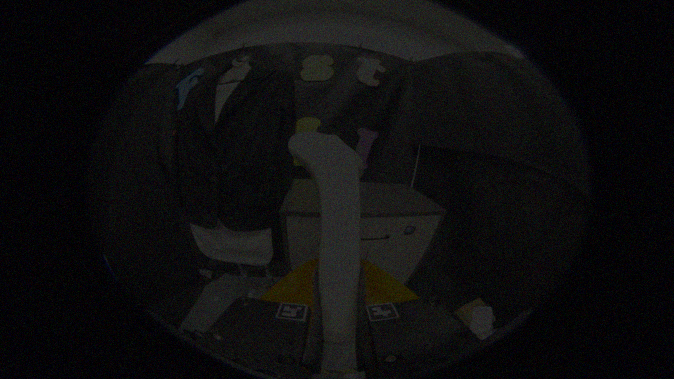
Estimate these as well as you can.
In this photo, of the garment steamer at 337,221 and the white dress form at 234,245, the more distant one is the white dress form.
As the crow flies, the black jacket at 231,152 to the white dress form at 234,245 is 0.356m.
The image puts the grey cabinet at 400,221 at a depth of 0.489m.
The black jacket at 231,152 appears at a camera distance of 0.415m.
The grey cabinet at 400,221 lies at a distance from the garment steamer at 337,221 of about 0.416m.
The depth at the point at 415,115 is 0.945m.
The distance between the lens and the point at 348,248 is 0.114m.
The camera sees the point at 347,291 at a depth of 0.093m.
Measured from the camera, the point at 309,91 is 0.843m away.
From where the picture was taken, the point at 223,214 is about 0.441m away.
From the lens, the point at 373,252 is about 0.528m away.
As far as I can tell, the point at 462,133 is 0.641m from the camera.
